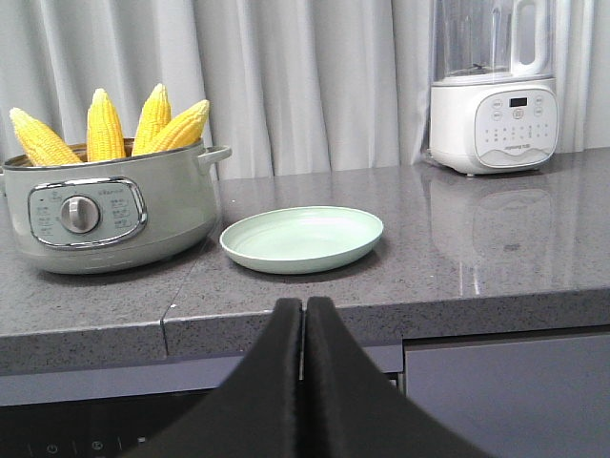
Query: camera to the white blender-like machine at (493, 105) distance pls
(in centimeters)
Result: Its depth is about 80.9cm.
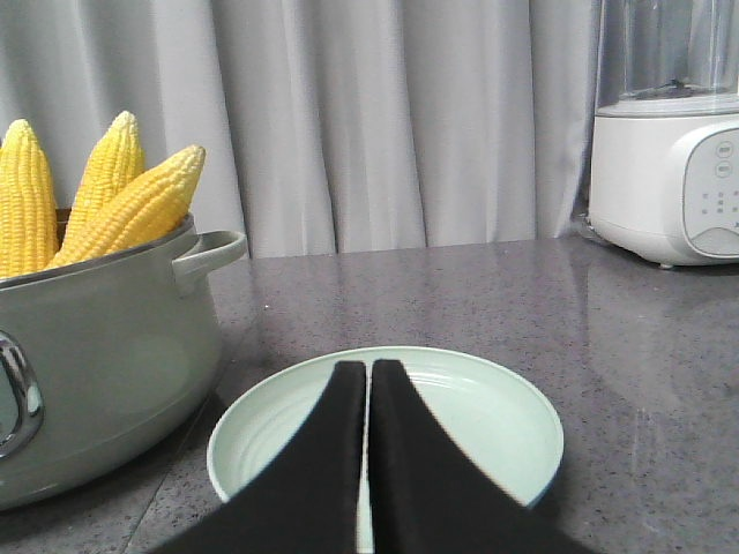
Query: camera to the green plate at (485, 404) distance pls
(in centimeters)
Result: Its depth is about 36.5cm.
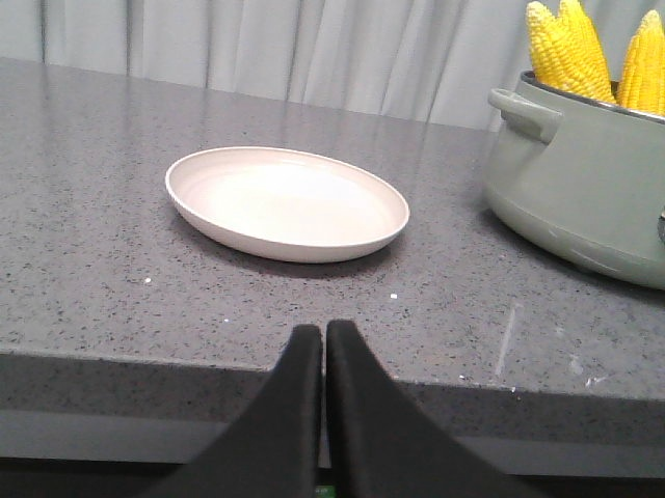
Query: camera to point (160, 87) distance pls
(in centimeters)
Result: Its depth is about 77.3cm.
